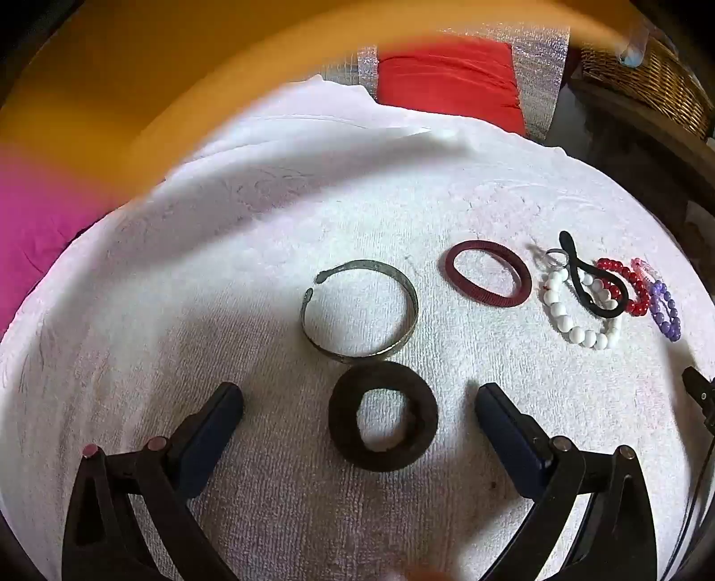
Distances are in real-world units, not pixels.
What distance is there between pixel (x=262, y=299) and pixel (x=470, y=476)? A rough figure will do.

In the real scene, pixel (x=262, y=299) and pixel (x=470, y=476) are separated by 13 centimeters, point to point.

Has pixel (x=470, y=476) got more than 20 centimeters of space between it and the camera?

No.

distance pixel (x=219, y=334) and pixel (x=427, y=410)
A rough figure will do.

Between pixel (x=219, y=334) and pixel (x=427, y=410), the distance is 10 centimeters.

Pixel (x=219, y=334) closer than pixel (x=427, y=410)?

No.

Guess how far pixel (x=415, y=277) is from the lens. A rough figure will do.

The estimated depth of pixel (x=415, y=277) from the camera is 15 centimeters.

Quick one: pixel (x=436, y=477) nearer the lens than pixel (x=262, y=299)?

Yes.

